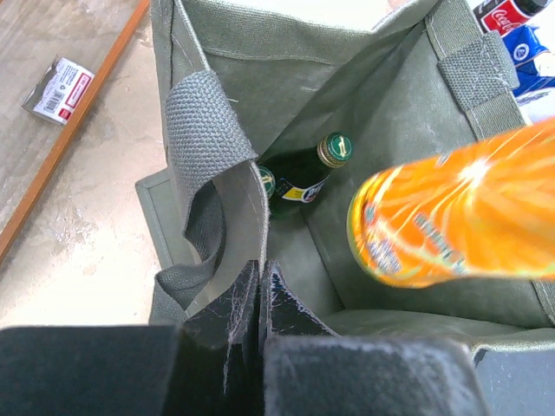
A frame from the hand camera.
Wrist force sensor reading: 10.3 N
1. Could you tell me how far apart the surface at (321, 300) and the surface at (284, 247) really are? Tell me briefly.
Around 86 mm, point to point.
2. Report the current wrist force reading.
10.3 N
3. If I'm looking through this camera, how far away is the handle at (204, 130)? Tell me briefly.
Roughly 128 mm.
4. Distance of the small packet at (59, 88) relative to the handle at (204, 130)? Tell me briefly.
Best guess: 326 mm.
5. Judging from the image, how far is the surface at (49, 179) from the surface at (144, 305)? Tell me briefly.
About 165 mm apart.
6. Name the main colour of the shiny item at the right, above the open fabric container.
Orange
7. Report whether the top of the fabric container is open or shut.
Open
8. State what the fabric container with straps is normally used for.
It is used for holding and carrying items.
